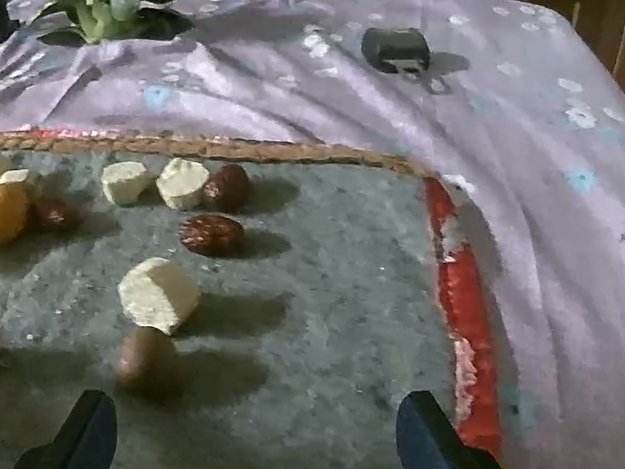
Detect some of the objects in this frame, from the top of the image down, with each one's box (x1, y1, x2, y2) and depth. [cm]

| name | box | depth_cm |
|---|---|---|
| brown round nut | [203, 163, 252, 212] | 24.7 |
| brown round nut | [33, 199, 82, 232] | 24.5 |
| brown round nut | [179, 215, 244, 257] | 22.6 |
| white cube | [118, 257, 200, 335] | 19.1 |
| brown round nut | [114, 326, 182, 399] | 17.5 |

